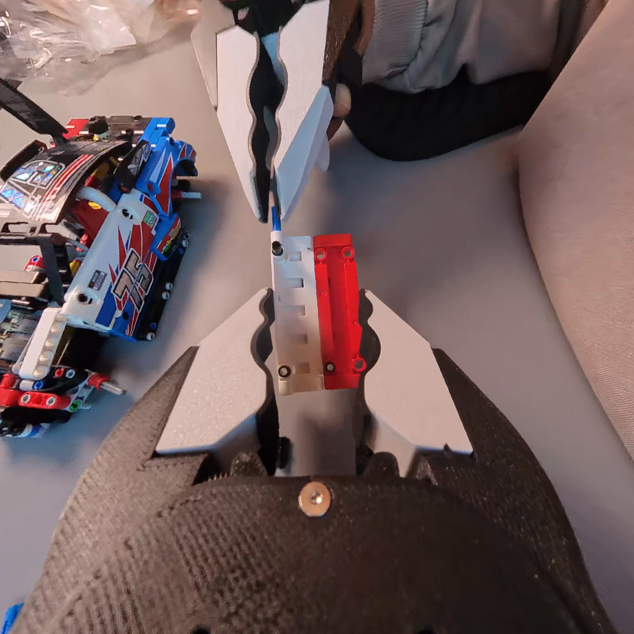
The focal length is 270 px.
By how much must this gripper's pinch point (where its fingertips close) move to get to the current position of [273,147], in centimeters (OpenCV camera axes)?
(-2.7, -9.0, 1.2)

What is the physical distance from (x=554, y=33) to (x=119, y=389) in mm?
413

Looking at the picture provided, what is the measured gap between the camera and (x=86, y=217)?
0.576 ft

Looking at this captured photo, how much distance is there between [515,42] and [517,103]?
4.2 cm

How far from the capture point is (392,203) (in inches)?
8.67

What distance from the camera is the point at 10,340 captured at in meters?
0.157

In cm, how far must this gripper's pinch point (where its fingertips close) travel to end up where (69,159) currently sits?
17.5

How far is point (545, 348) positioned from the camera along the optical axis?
0.163 metres

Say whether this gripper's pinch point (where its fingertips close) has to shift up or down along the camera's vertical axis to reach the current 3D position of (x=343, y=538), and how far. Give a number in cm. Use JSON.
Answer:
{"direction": "down", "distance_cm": 5.2}

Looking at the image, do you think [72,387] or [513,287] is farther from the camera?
[513,287]

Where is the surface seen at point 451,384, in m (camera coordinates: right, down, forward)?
(0.040, 0.020, 0.079)

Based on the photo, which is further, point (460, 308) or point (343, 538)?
point (460, 308)

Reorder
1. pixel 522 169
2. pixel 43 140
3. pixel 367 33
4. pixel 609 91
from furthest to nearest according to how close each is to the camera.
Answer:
pixel 43 140
pixel 522 169
pixel 367 33
pixel 609 91

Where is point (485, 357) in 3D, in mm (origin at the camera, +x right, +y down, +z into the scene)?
(104, 25, 164)

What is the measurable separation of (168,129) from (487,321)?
10.92 inches

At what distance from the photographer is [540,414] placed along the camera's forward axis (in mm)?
149

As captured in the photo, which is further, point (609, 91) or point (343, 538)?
point (609, 91)

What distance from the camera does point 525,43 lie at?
0.215 m

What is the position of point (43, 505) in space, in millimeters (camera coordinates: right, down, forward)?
(-155, 107, 150)

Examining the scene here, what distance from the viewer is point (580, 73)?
16.4 centimetres

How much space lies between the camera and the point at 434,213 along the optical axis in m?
0.213

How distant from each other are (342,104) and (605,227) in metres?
0.164

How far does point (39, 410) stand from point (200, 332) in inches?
3.80

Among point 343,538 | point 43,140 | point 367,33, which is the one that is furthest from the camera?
point 43,140

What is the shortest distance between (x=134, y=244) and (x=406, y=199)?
207mm

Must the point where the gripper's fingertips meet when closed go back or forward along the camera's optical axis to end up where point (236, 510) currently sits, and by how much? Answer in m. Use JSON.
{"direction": "back", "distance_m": 0.104}

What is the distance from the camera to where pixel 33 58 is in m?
0.318
